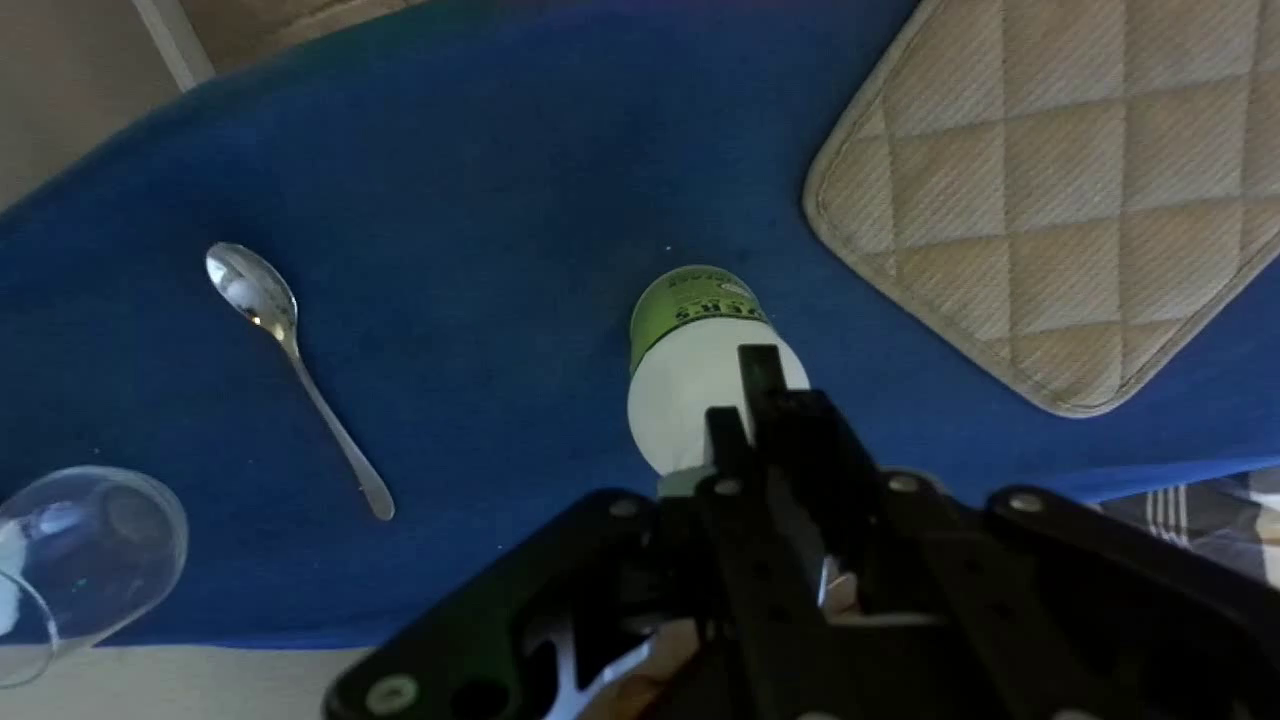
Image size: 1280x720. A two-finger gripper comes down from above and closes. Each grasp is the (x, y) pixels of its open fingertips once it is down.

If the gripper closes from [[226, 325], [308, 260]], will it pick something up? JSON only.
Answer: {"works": true}

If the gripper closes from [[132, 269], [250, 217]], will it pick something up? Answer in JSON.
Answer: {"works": false, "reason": "slips"}

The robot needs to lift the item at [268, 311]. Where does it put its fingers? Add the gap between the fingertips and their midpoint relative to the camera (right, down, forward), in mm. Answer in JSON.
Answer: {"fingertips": [[233, 318], [295, 260]], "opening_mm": 50, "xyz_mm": [-199, -40, 384]}

